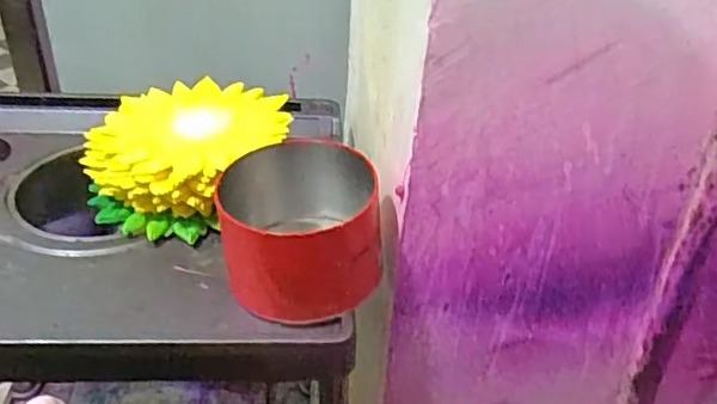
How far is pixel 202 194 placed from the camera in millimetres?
608

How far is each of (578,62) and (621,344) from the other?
31.9cm

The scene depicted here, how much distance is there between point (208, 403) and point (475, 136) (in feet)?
0.97

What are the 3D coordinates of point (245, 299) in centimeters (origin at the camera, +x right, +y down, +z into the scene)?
(-9.0, 7.8, 54.8)

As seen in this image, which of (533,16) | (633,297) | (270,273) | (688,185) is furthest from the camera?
(633,297)

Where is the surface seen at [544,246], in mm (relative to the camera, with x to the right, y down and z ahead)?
(160, 39, 590)

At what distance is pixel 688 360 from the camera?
698 millimetres

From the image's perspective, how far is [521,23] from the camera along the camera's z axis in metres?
0.46

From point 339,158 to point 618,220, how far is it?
0.24m

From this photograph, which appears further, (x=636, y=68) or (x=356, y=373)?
(x=356, y=373)

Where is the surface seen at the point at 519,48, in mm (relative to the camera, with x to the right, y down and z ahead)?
(111, -106, 472)

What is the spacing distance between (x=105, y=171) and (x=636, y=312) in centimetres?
51.1

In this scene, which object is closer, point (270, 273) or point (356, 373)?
point (270, 273)

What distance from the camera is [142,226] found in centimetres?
63.5

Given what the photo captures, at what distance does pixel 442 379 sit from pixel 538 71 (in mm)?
322

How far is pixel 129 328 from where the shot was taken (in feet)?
1.75

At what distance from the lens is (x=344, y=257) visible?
503mm

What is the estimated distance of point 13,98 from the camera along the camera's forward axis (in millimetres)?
779

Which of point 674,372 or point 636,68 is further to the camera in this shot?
point 674,372

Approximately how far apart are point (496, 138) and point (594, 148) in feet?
0.26

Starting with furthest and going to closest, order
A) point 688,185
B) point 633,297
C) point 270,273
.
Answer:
point 633,297 → point 688,185 → point 270,273

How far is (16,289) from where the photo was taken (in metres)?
0.57

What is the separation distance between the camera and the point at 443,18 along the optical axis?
1.488 feet
